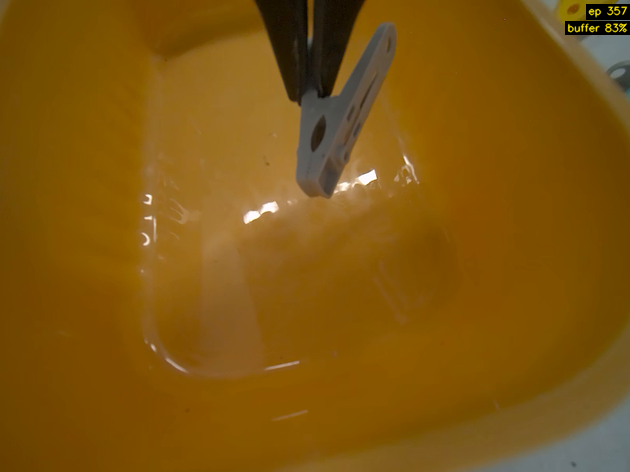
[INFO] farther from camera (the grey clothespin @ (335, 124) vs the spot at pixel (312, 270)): spot at pixel (312, 270)
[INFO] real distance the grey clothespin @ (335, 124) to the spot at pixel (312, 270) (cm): 6.2
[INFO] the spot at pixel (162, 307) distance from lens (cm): 11.7
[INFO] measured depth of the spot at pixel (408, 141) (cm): 13.7
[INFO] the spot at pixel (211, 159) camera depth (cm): 14.3
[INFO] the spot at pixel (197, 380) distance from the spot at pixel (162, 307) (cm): 3.4
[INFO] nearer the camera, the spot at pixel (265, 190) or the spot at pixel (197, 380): spot at pixel (197, 380)
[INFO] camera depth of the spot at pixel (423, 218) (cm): 12.4
